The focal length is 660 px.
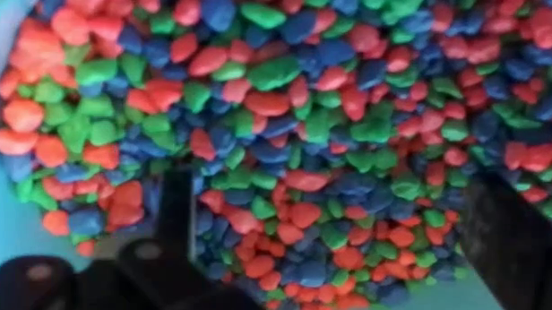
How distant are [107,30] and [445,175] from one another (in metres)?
0.105

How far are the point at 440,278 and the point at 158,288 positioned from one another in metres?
0.122

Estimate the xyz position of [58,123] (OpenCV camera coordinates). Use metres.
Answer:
(-0.049, -0.007, 0.144)

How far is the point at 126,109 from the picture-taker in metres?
0.151

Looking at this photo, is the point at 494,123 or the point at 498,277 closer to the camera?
the point at 498,277

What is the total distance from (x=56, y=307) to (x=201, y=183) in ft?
0.242

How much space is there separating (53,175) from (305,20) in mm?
73

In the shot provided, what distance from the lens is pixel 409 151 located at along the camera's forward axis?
183mm

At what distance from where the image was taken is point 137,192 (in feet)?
0.565

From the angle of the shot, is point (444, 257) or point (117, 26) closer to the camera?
point (117, 26)

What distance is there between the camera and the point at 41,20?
0.395ft

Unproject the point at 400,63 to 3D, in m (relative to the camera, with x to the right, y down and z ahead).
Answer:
(0.028, -0.021, 0.152)

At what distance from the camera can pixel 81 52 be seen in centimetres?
12.9

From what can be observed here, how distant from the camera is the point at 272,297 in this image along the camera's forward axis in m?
0.202

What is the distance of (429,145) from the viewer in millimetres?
179

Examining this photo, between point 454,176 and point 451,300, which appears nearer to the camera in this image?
point 454,176

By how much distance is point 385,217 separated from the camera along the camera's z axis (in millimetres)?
197
